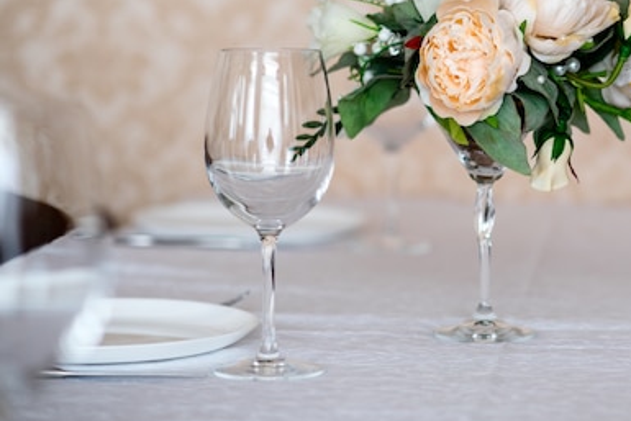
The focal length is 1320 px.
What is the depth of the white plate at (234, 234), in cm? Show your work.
Edges: (128, 222), (360, 228)
Actual size ≈ 32.6 cm
Apparent size = √((360 - 128)² + (228 - 222)²) = 232 px
Depth = focal length · actual size / apparent size = 1320 · 32.6 / 232 = 185.5 cm
